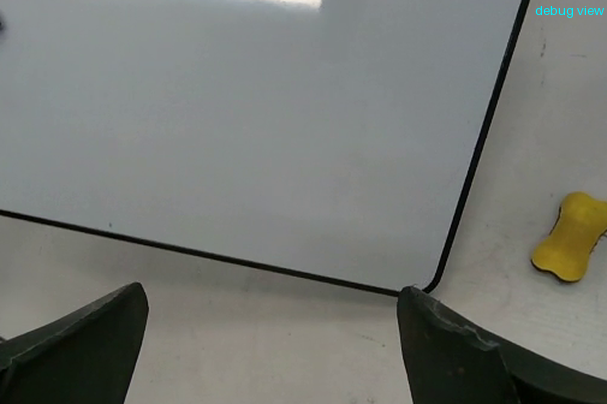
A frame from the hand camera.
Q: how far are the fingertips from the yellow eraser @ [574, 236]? 32.0 centimeters
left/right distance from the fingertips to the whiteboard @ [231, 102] 3.8 centimeters to the left
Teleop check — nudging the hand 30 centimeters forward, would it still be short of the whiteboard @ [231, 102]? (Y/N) N
